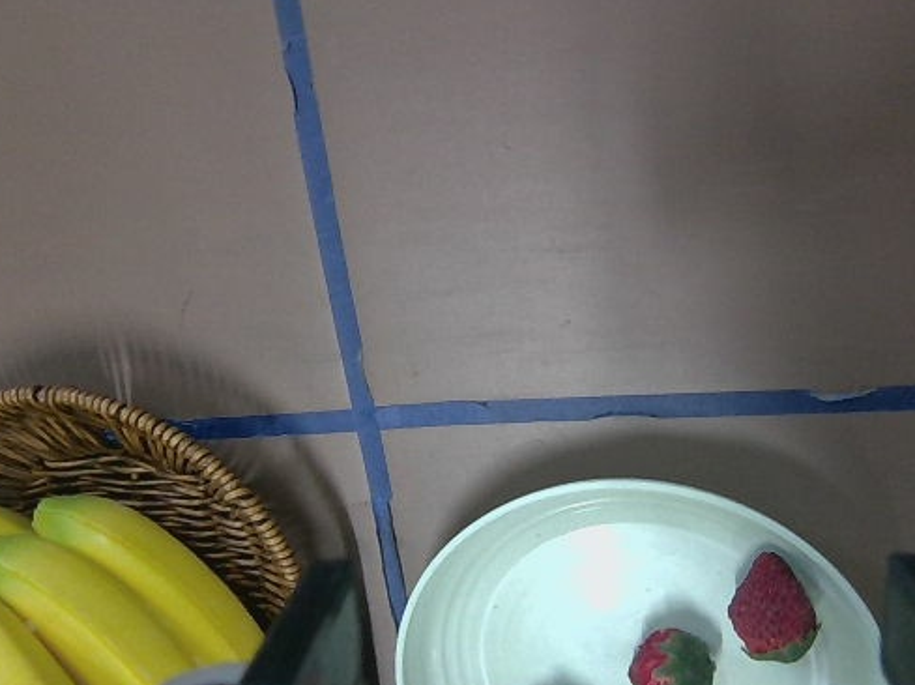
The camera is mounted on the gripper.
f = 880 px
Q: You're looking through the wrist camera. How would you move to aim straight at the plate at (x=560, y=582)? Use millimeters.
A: left by 14 mm / down by 88 mm
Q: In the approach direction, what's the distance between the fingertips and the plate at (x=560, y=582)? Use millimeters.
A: 181 mm
